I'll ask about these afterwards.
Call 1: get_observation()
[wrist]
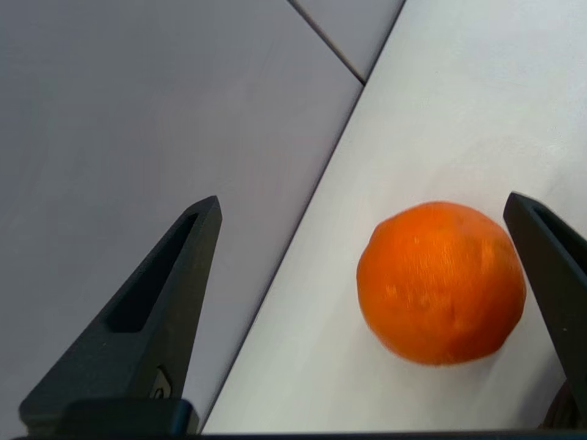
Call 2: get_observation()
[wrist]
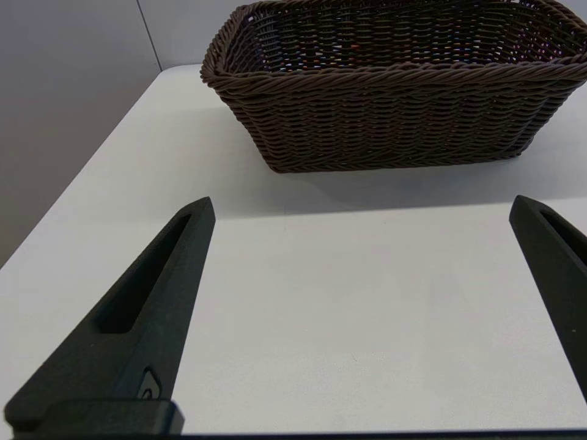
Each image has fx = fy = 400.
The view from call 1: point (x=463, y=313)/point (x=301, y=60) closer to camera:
Point (x=463, y=313).
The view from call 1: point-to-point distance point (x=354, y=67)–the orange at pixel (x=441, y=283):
15.3 cm.
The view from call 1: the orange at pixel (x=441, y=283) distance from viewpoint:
14.2 cm.
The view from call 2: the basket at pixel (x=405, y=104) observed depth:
27.7 cm.
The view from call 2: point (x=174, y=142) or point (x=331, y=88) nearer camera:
Point (x=331, y=88).
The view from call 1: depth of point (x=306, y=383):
25.2 cm.
